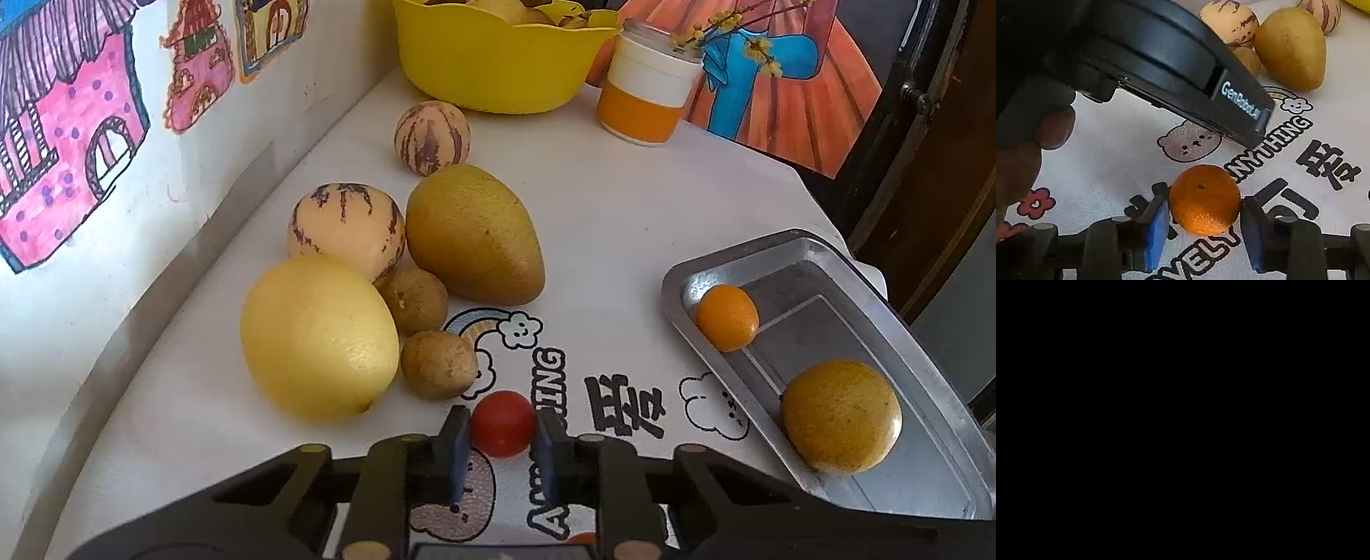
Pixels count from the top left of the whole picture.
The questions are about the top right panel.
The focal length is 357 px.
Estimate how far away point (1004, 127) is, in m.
0.098
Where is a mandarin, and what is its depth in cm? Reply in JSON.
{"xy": [1204, 198], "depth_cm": 12.6}
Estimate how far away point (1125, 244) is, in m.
0.095
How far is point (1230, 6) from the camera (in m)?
0.268
